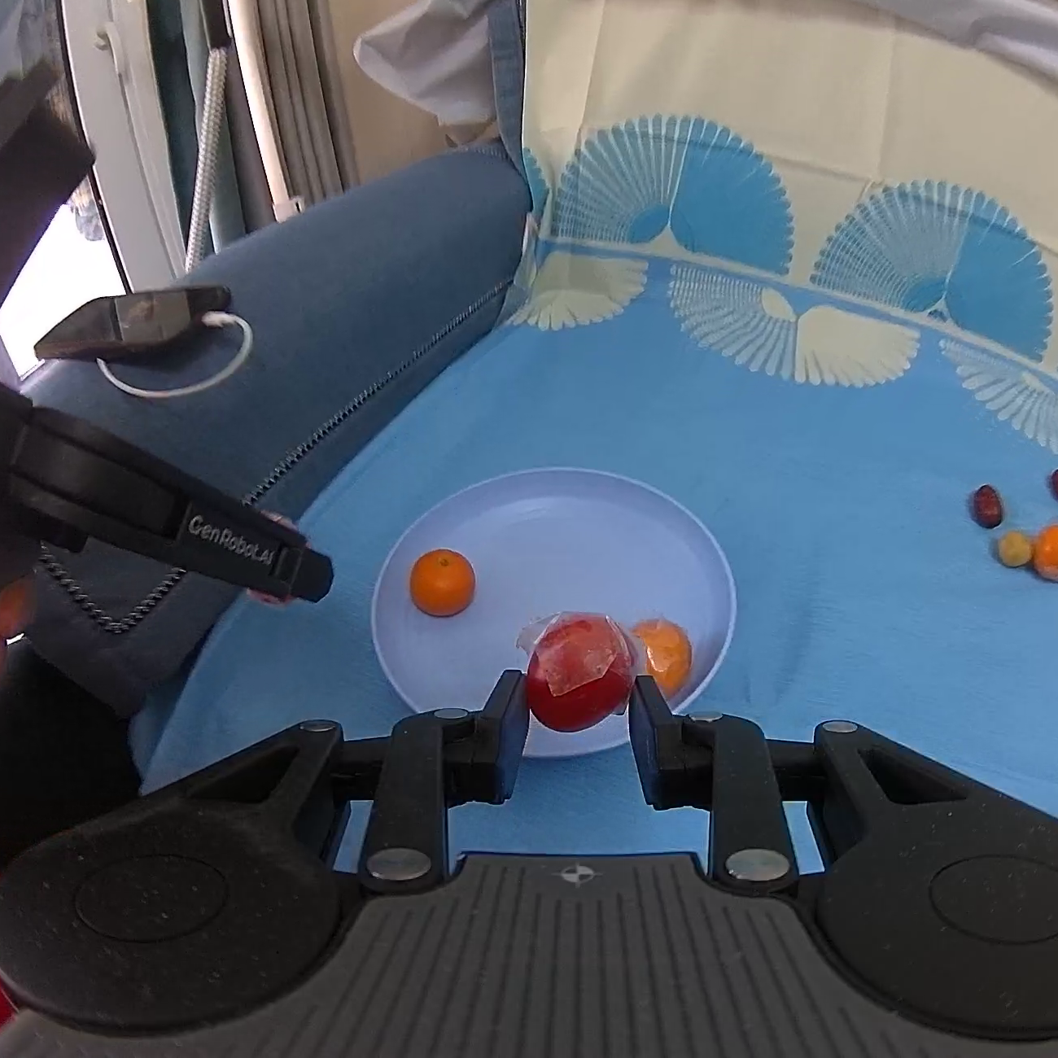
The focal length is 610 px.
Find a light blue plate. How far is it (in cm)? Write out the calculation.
Pixel: (551, 541)
Edges: (375, 591), (734, 586)
Apparent size = sqrt((734 - 375)^2 + (591 - 586)^2) = 359 px
True size: about 20.4 cm
Depth = focal length * true size / apparent size = 610 * 20.4 / 359 = 34.7 cm
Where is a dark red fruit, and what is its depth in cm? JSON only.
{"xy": [990, 512], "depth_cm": 37.5}
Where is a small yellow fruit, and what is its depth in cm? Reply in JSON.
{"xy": [1012, 548], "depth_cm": 35.0}
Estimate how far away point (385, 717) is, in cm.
30.3
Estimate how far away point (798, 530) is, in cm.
39.3
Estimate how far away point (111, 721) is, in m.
0.27
